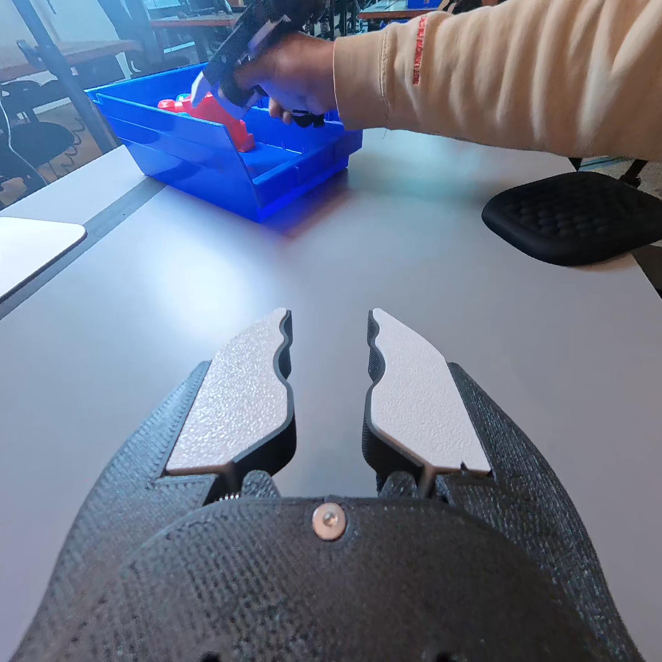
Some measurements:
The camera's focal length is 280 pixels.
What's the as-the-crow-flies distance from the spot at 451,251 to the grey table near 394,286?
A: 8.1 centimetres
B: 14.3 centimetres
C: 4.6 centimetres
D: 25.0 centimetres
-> A
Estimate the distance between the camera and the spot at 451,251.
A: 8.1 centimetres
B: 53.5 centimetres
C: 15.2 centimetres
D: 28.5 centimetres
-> D
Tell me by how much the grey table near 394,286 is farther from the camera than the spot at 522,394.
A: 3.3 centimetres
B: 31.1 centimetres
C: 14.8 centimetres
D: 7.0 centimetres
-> D
